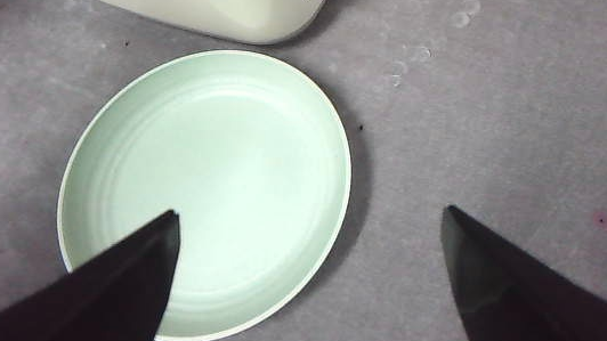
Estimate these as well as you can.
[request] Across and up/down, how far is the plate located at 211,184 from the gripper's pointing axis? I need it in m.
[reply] 0.070m to the left, 0.114m down.
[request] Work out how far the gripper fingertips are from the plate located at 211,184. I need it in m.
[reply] 0.251m.
